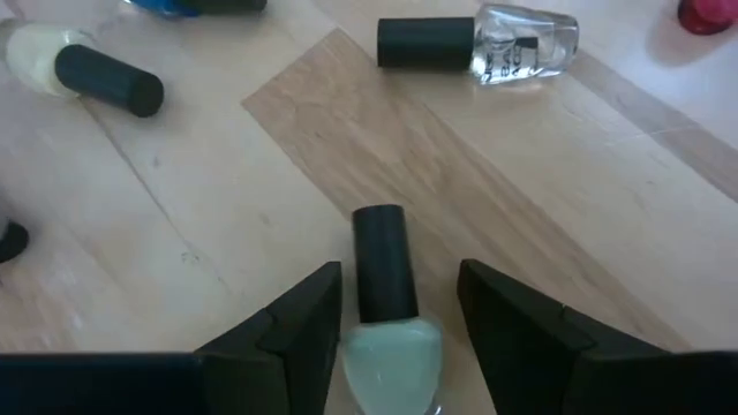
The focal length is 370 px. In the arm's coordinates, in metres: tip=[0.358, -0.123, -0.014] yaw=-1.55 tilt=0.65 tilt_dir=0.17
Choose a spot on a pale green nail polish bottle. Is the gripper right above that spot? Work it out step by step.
Pale green nail polish bottle: at (390, 334)
Spot straight below the gripper: (405, 276)
Error right in the image ≈ -0.003 m
Error up in the image ≈ -0.016 m
Image right, in the arm's axes = (cos(yaw), sin(yaw)) = (cos(-1.55), sin(-1.55)) = (0.021, -1.000)
Image up, in the arm's axes = (-sin(yaw), cos(yaw)) = (1.000, 0.021)
Move = error right × image right + error up × image up = -0.003 × (0.021, -1.000) + (-0.016) × (1.000, 0.021) = (-0.016, 0.003) m
Target = tip + move = (0.358, -0.123) + (-0.016, 0.003) = (0.342, -0.120) m
Length of the move = √((-0.016)² + 0.003²) = 0.016 m
Lined up (within 0.02 m)? 0.016 < 0.02, so yes
